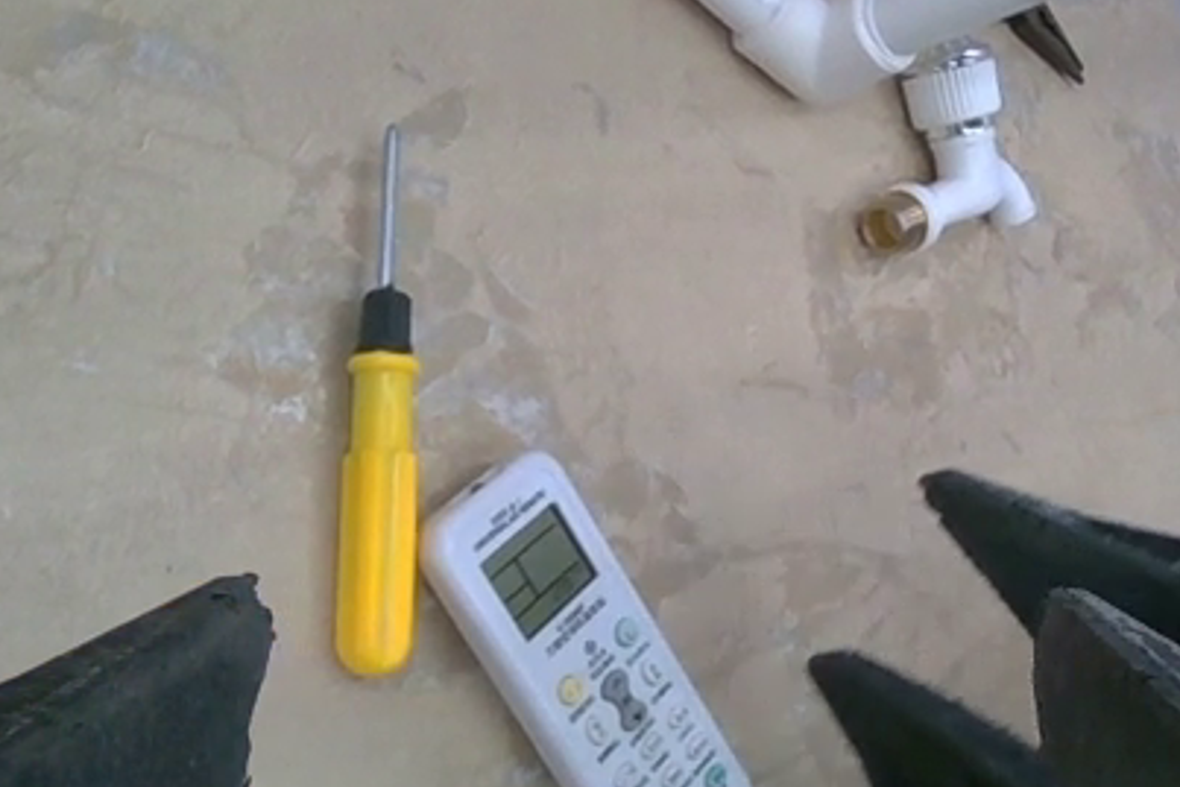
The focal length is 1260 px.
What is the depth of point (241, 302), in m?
0.32
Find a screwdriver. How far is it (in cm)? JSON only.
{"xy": [376, 478], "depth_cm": 31.9}
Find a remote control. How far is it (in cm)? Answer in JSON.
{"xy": [522, 569], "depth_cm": 33.7}
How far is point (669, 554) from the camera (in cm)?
40.0
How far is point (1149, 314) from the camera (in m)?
0.65
